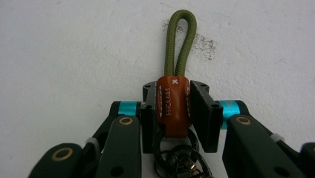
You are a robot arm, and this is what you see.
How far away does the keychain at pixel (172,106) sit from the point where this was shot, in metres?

0.088 metres

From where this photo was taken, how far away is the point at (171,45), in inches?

4.4 inches

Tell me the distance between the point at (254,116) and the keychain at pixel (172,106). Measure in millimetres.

62 millimetres

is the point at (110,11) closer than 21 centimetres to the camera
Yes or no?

Yes

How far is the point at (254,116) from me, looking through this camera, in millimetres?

110 millimetres

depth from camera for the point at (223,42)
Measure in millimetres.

135 millimetres

